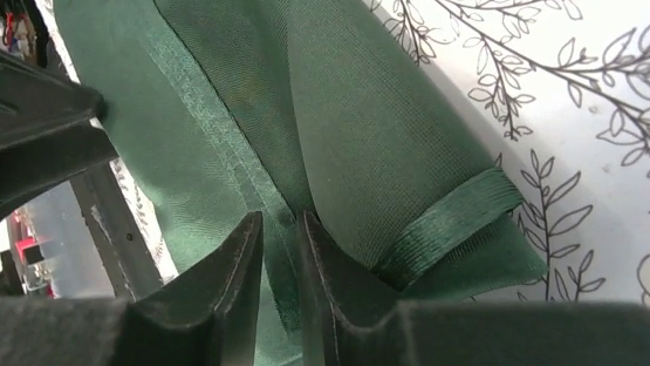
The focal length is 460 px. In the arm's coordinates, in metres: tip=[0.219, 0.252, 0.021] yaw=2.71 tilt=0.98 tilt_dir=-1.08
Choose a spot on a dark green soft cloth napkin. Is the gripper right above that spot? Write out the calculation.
Dark green soft cloth napkin: at (258, 93)
Where the gripper would land: (283, 221)
Error right in the image: about -0.016 m
Error up in the image: about 0.040 m
Image right, in the arm's axes = (cos(yaw), sin(yaw)) = (cos(2.71), sin(2.71)) = (-0.908, 0.418)
Image up, in the arm's axes = (-sin(yaw), cos(yaw)) = (-0.418, -0.908)
Move = error right * image right + error up * image up = -0.016 * (-0.908, 0.418) + 0.040 * (-0.418, -0.908) = (-0.002, -0.043) m
Target = tip + move = (0.219, 0.252) + (-0.002, -0.043) = (0.217, 0.209) m
Distance to move = sqrt((-0.002)^2 + (-0.043)^2) = 0.043 m
Lined up (within 0.02 m)? 0.043 >= 0.02, so no
